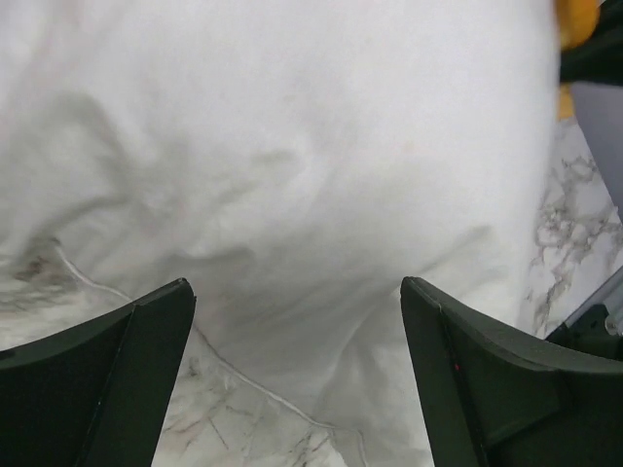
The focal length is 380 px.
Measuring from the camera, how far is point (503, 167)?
0.165m

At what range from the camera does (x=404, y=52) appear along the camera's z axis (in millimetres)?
144

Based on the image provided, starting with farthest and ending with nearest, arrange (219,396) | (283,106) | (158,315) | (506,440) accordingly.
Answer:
(219,396) > (283,106) > (158,315) > (506,440)

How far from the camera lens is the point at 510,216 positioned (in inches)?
6.71

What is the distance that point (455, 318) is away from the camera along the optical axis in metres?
0.098

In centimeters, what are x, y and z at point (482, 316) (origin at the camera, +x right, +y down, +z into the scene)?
(4.4, 2.1, 10.1)

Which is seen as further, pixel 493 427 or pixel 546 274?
pixel 546 274

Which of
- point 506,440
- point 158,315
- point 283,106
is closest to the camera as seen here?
point 506,440

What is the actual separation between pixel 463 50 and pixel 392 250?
0.286 ft

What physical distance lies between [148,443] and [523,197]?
17.6cm

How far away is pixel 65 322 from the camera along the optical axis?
0.932ft

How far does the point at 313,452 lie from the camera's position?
347 millimetres

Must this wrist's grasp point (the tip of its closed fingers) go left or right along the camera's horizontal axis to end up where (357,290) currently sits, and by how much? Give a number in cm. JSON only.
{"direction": "right", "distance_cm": 2.5}

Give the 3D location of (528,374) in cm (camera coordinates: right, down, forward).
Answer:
(3.4, 2.2, 6.1)

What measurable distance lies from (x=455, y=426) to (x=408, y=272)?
72 mm

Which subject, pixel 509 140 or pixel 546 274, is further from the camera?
pixel 546 274

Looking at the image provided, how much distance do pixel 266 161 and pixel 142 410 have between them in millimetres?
87

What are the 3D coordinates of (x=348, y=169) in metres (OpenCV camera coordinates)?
(0.012, -0.026, 0.141)

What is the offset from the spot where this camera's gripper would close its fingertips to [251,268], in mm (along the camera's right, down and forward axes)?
(-18, -7, 4)

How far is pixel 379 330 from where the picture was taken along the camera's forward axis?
0.173 m

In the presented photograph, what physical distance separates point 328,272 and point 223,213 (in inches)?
1.86

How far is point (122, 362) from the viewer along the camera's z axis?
90 mm

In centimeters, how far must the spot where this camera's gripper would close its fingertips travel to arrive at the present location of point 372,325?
4.6

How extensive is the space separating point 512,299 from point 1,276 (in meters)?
0.335

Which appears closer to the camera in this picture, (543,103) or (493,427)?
(493,427)

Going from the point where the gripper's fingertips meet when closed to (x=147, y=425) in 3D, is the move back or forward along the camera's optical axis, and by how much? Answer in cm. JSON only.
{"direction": "back", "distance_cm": 4.5}

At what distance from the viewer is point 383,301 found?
165mm
